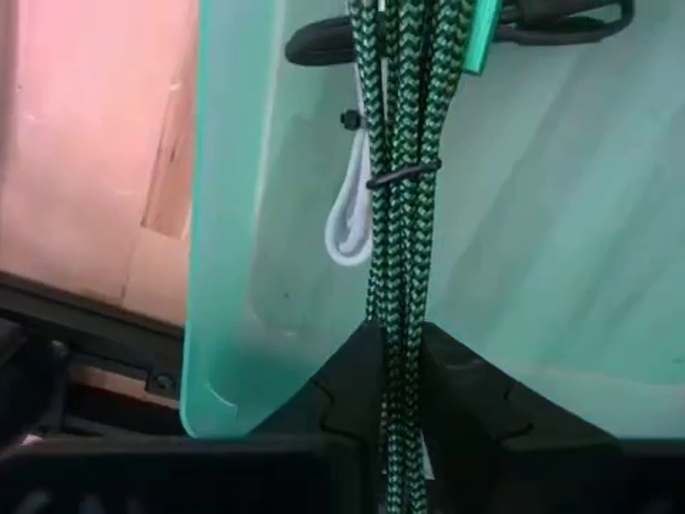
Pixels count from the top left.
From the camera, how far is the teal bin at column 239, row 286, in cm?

21.1 cm from the camera.

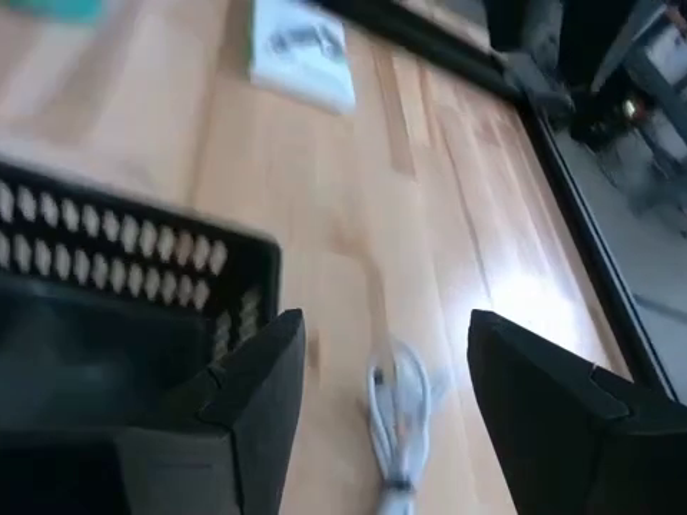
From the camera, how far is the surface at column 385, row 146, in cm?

37.5 cm from the camera.

